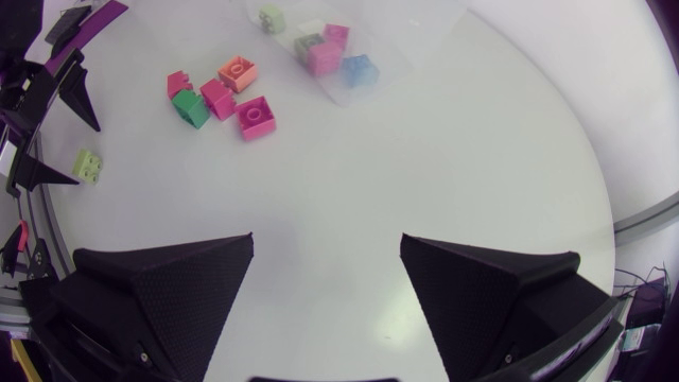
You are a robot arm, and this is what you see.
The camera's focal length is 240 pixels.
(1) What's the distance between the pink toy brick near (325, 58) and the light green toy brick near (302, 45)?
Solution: About 4.1 centimetres
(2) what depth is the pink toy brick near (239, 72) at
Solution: About 22.7 centimetres
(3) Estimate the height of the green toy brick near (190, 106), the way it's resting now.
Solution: About 3.2 centimetres
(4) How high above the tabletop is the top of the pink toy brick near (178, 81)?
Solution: About 3.2 centimetres
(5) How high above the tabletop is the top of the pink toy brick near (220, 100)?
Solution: About 3.2 centimetres
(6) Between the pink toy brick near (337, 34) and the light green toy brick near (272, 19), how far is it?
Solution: About 13.2 centimetres
